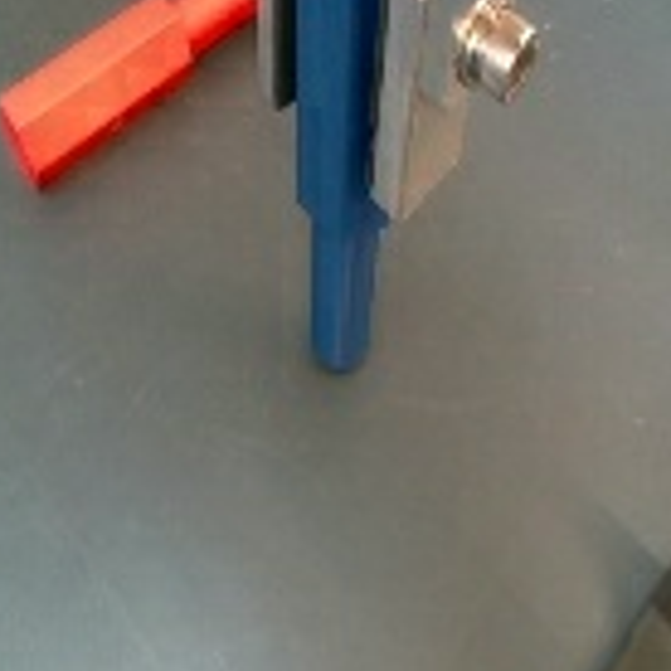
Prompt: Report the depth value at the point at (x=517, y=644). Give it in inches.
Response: 6.8 in.

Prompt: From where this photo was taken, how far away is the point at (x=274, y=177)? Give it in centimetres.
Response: 22.5 cm.

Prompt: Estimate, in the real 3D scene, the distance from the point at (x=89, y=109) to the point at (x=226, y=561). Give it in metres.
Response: 0.105 m.

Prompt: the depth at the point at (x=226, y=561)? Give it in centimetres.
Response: 17.7 cm.

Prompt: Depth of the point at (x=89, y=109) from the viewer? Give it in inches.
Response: 8.4 in.

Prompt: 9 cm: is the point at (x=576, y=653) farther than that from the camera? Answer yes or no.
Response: Yes.

